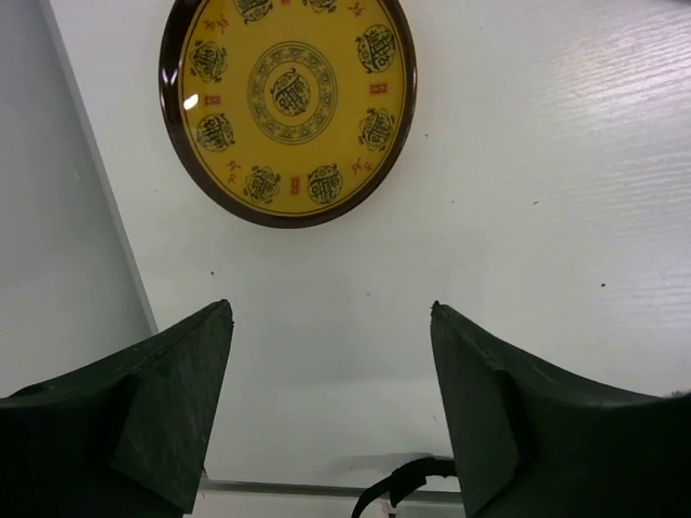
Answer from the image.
- point column 347, row 226 camera depth (cm): 25
- far object point column 238, row 304 vs point column 384, row 139: point column 238, row 304
- point column 437, row 462 depth (from camera) (cm): 27
- point column 662, row 120/point column 582, row 399 farther from lens: point column 662, row 120
- distance from camera to point column 325, row 495 (cm): 30
